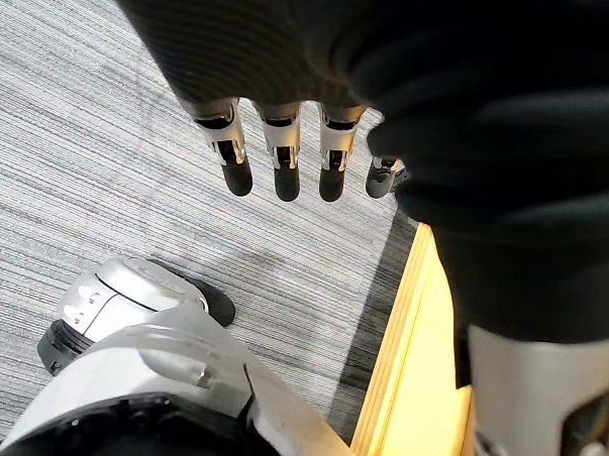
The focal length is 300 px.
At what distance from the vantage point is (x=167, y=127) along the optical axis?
585 mm

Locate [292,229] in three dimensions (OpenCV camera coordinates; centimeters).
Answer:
(-2.4, 0.4, 63.0)

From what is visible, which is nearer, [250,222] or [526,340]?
[526,340]

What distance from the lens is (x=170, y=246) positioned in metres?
0.56

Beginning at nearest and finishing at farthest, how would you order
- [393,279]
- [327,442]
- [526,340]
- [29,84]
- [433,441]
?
[526,340], [327,442], [433,441], [29,84], [393,279]

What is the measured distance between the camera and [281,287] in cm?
60.8

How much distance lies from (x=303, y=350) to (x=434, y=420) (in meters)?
0.26

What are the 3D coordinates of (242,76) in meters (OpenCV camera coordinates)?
(-0.016, -0.039, 0.081)

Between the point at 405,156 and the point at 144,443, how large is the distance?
0.09m

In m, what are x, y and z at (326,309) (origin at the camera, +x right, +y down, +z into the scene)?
(0.048, 0.173, 0.635)

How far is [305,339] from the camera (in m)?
0.61

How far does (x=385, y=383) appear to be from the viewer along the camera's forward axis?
45.2 cm

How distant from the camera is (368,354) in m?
0.66

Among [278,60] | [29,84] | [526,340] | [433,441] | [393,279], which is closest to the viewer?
[526,340]

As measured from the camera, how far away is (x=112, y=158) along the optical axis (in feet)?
1.80

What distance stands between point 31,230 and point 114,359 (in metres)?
0.54

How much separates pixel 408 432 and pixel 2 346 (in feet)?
2.03

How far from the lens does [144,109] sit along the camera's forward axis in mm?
578

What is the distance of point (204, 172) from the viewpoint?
594 millimetres

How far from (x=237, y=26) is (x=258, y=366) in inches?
4.45

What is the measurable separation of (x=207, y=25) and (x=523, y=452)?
0.348 ft

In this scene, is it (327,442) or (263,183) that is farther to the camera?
(263,183)

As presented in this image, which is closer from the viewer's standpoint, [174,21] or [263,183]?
[174,21]
